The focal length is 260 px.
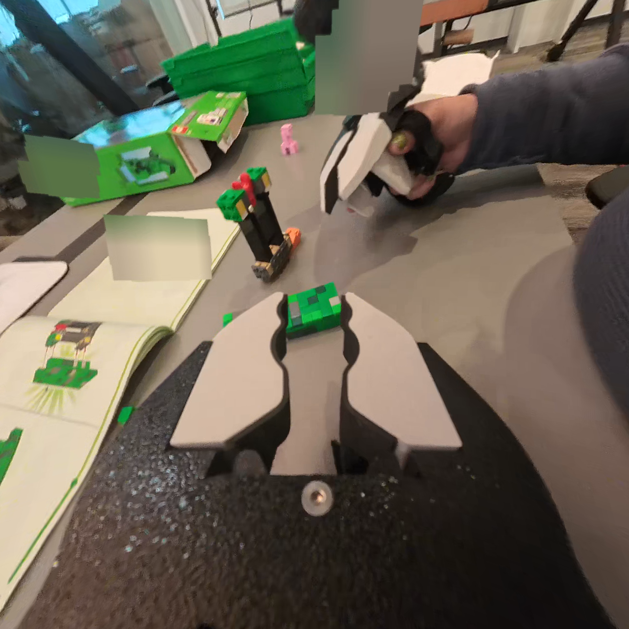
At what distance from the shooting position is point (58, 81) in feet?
8.238

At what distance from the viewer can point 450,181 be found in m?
0.274

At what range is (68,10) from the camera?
2.871 meters

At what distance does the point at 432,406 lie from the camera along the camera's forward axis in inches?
2.83

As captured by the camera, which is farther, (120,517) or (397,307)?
(397,307)

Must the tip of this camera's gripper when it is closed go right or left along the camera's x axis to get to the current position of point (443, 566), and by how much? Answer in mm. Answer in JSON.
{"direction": "right", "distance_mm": 20}

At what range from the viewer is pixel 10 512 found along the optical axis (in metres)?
0.169

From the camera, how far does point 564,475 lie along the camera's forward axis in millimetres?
129

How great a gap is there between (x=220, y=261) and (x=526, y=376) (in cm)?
28.8

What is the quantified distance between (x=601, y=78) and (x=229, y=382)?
0.359m

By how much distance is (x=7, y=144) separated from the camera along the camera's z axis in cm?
218.9

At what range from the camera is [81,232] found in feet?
1.371

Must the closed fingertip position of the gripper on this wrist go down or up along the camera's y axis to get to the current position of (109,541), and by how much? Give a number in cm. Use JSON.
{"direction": "down", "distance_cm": 4.9}

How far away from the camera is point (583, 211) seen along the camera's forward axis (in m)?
1.143

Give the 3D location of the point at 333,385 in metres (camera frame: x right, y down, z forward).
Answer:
(0.013, 0.049, 0.181)

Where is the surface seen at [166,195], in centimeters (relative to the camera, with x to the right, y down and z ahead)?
(-24.7, -19.9, 44.1)

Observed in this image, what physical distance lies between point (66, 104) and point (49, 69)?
11.64 inches

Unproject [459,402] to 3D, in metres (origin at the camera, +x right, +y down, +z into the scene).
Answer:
(0.040, 0.024, 0.073)

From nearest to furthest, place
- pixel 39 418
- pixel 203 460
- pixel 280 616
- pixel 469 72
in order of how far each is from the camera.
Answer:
1. pixel 280 616
2. pixel 203 460
3. pixel 39 418
4. pixel 469 72

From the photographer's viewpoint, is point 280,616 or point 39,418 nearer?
point 280,616

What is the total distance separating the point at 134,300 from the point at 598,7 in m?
4.248

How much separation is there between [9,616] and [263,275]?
0.818 feet

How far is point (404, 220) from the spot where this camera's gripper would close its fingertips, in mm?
184

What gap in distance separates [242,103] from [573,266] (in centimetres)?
57.7

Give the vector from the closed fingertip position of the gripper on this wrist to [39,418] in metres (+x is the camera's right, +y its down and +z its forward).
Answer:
(-0.214, 0.090, 0.061)

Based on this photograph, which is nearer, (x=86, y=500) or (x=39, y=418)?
(x=86, y=500)

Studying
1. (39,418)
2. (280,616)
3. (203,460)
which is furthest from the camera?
(39,418)
